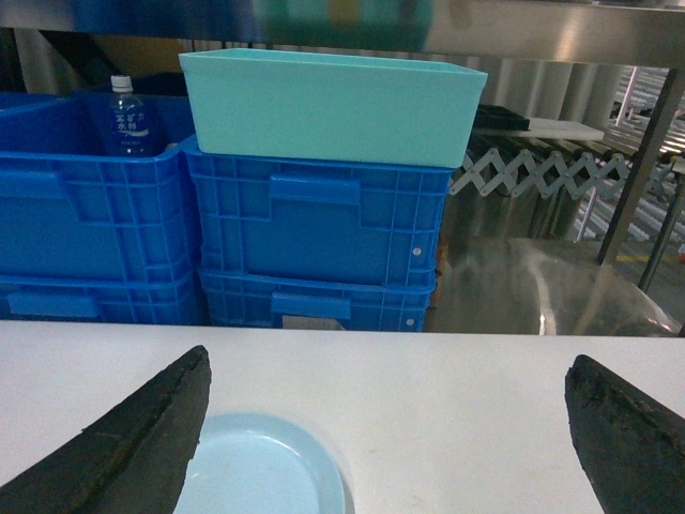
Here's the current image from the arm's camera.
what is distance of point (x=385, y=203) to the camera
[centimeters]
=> Looks like 50.2 cm.
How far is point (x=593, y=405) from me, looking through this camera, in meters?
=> Estimated at 0.089 m.
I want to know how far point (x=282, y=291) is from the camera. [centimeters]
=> Maybe 55.8 cm.
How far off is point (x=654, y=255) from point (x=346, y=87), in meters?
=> Roughly 1.662 m.
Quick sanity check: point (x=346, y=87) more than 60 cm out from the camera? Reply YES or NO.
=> NO
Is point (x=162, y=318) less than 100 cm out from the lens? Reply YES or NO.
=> YES
